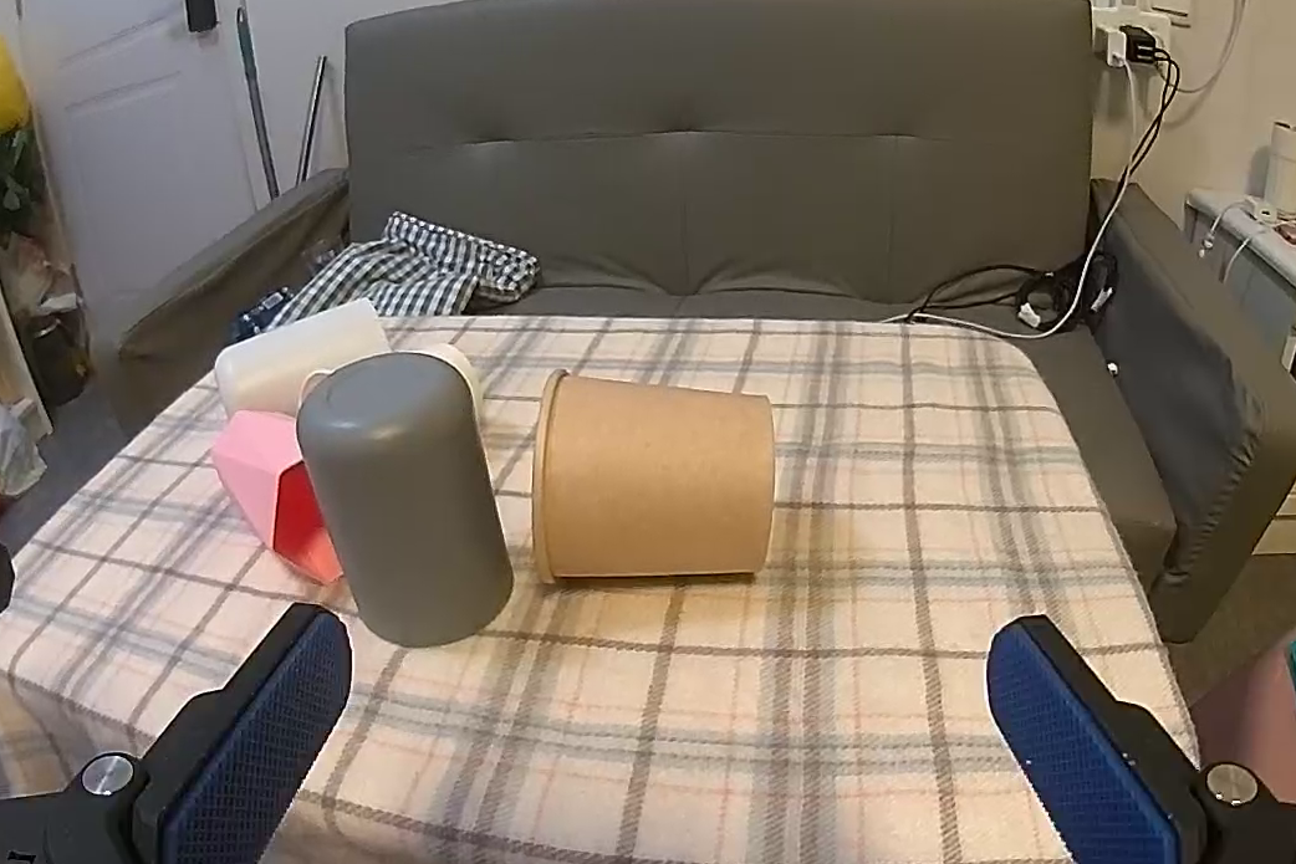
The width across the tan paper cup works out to 3.5 inches.
